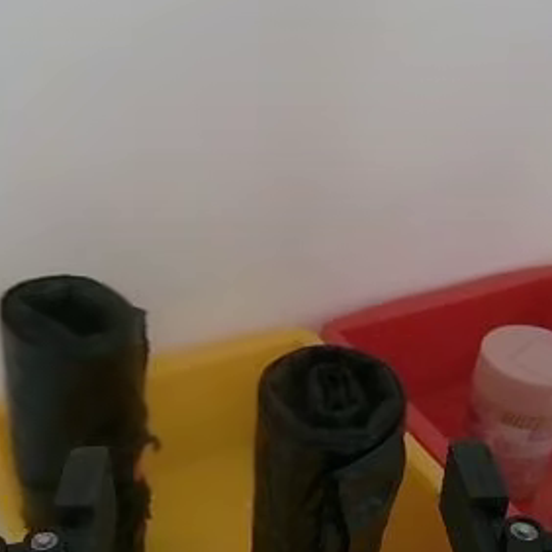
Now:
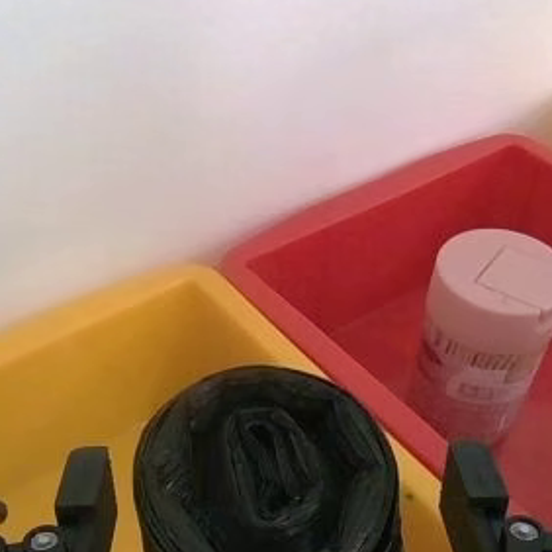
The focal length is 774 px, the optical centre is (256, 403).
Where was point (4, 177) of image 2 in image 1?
[180, 247]
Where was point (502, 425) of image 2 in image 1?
[528, 479]
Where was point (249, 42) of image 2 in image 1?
[358, 175]
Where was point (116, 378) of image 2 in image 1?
[231, 404]
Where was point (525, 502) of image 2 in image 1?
hidden
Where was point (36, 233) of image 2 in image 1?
[193, 289]
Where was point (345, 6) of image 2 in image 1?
[431, 158]
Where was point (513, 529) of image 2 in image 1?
on the gripper
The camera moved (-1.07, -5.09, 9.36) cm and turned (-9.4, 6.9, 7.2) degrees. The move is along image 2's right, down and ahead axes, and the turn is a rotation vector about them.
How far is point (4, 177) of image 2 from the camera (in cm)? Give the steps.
Match in image 1: (180, 247)
Lens distortion: small
Without the rotation = (180, 247) rotated by (9.4, -6.9, -7.2) degrees = (49, 122)
Shift in y = 122 − 177 = -55 px
Pixels from centre = 122 − 403 = -281 px
Depth = (focal length × move down − pixels from centre × move ahead) / shift = (774 × (-5.09) − (-281) × 9.36) / (-55) = (-3939.66 − (-2630.16)) / (-55) = -1309.5 / (-55) = 23.8 cm
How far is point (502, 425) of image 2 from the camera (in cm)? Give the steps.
Match in image 1: (528, 479)
Lens distortion: small
Without the rotation = (528, 479) rotated by (9.4, -6.9, -7.2) degrees = (426, 324)
Shift in y = 324 − 425 = -101 px
Pixels from centre = 324 − 403 = -79 px
Depth = (focal length × move down − pixels from centre × move ahead) / shift = (774 × (-5.09) − (-79) × 9.36) / (-101) = (-3939.66 − (-739.44)) / (-101) = -3200.22 / (-101) = 31.7 cm
